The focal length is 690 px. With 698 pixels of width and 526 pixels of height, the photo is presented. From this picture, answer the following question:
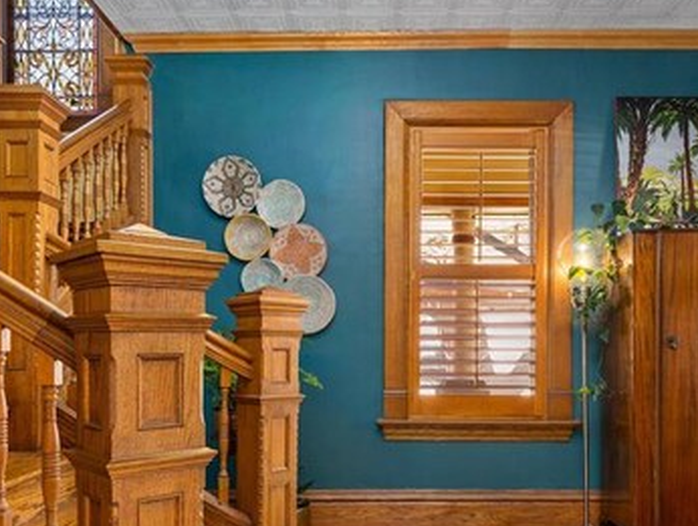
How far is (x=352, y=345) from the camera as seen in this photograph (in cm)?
424

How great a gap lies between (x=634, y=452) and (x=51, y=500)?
115 inches

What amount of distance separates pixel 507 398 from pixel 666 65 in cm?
225

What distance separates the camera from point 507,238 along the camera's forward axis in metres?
4.27

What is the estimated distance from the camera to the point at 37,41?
631 cm

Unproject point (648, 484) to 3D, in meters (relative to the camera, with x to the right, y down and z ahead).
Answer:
(1.54, 1.14, 3.40)

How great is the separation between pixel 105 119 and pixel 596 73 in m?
2.91

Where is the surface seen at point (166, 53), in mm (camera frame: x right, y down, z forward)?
(-1121, -1274, 4485)

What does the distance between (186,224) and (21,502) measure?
236 cm

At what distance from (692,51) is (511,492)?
9.52 feet

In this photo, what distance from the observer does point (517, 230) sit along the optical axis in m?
4.27

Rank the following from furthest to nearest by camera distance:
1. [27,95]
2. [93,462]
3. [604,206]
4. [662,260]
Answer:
[604,206] → [662,260] → [27,95] → [93,462]

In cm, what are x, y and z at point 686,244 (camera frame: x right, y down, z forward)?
(174, -9, 354)

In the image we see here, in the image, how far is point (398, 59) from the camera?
4385mm

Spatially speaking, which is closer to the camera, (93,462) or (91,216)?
(93,462)

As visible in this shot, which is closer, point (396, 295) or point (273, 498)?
point (273, 498)

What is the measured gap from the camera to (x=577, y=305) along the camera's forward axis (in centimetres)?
392

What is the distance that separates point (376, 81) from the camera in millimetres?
4385

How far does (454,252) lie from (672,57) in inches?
69.9

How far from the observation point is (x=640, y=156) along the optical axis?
4.21m

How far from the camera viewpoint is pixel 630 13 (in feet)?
13.5

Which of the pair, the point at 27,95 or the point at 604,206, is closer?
the point at 27,95

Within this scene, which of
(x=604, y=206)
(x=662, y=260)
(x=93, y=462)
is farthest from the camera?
(x=604, y=206)
